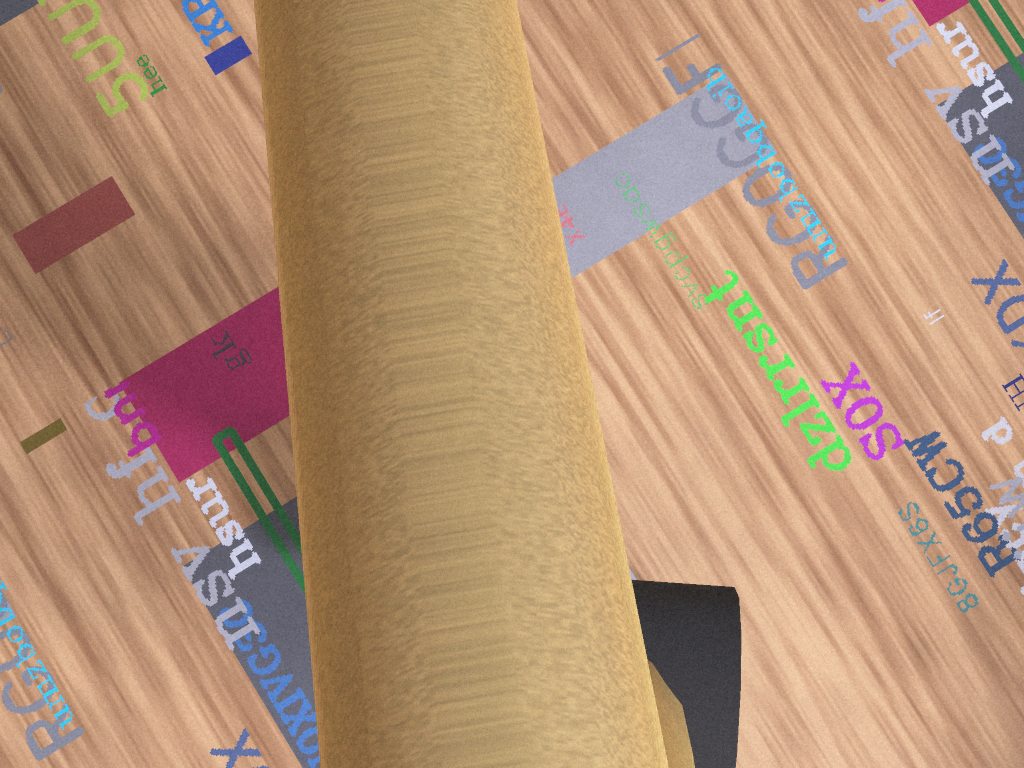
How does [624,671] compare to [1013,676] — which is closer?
[624,671]

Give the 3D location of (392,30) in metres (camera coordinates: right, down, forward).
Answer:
(-0.021, -0.061, 0.420)

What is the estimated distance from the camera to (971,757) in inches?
29.53

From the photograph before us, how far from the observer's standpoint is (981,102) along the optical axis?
2.558 feet

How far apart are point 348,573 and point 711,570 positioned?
0.417 metres

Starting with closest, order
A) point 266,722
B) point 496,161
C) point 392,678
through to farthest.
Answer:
point 392,678 → point 496,161 → point 266,722

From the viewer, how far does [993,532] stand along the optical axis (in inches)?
29.92

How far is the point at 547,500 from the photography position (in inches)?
13.94

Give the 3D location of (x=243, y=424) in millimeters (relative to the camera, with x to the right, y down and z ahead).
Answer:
(-84, 13, 764)

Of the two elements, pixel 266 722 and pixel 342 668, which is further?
pixel 266 722

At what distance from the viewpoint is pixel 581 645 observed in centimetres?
33.7

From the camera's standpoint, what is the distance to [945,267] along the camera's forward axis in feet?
2.532

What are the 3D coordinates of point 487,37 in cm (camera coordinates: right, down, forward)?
(-0.4, -6.1, 42.7)

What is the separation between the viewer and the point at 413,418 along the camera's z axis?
0.362 m

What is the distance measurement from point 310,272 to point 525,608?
0.268 ft

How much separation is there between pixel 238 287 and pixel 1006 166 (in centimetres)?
24.7

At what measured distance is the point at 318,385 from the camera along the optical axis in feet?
1.242

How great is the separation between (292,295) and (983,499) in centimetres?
41.1

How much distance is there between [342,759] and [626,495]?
0.430m

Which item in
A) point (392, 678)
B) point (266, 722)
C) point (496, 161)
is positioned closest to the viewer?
point (392, 678)

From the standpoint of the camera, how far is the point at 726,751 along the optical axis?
0.553m

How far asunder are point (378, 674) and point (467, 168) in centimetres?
9.8
